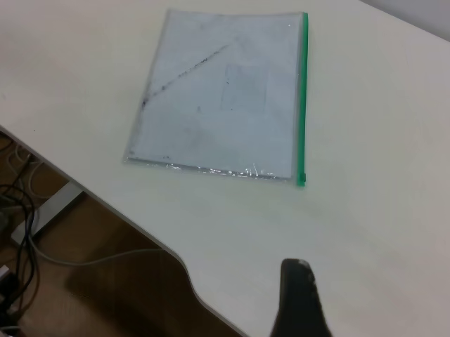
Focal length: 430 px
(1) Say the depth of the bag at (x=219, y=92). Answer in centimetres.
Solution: I'd say 62.9 cm.
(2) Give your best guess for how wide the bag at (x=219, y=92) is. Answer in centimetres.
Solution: Best guess: 23.4 cm.
